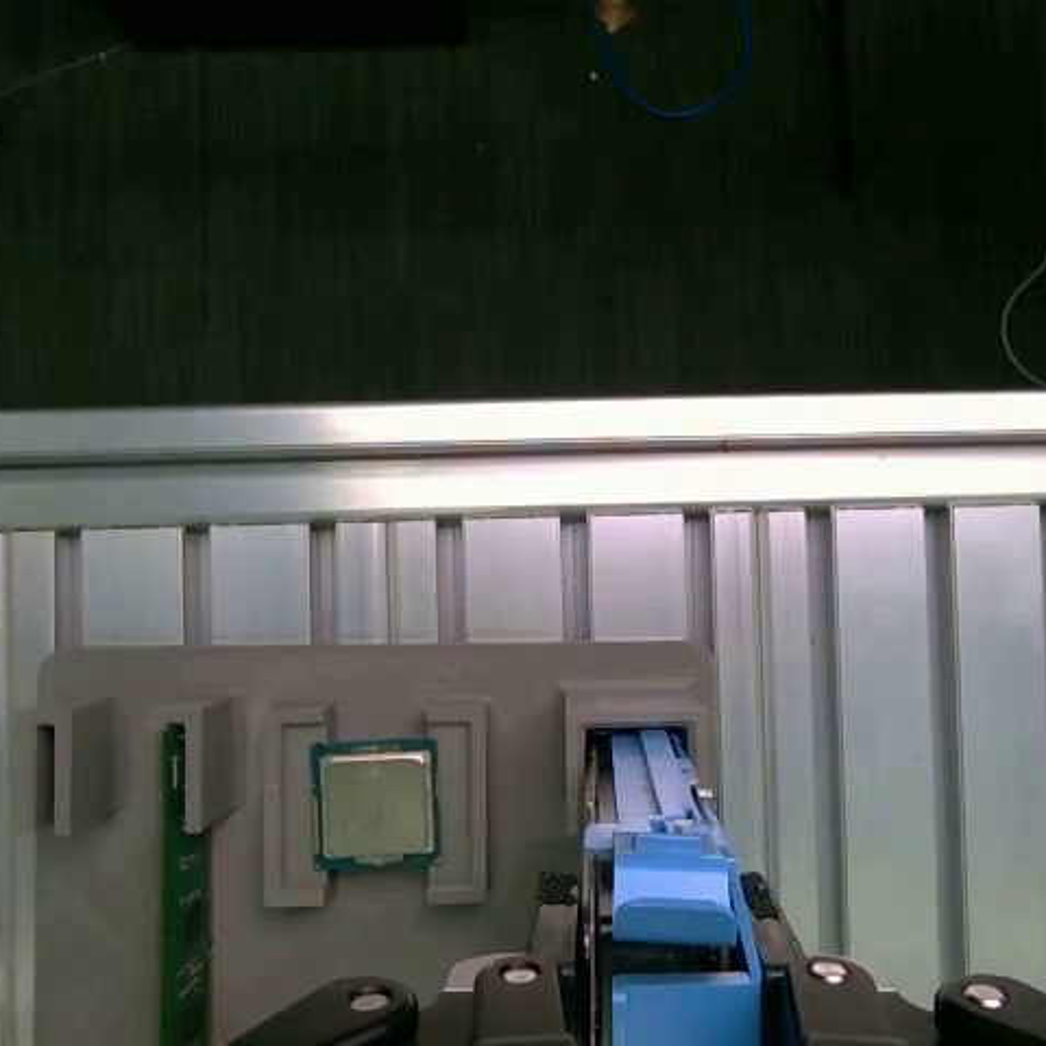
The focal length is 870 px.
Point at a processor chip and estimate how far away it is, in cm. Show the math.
Position in the image: (373, 785)
Endpoints: (373, 742), (376, 866)
Span in the image = √((376 - 373)² + (866 - 742)²) = 124 px
Actual span ≈ 3.6 cm
Depth = focal length · actual span / span in the image = 870 · 3.6 / 124 = 25.3 cm
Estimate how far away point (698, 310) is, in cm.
110.5
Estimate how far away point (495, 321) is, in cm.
109.2
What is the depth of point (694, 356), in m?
1.104
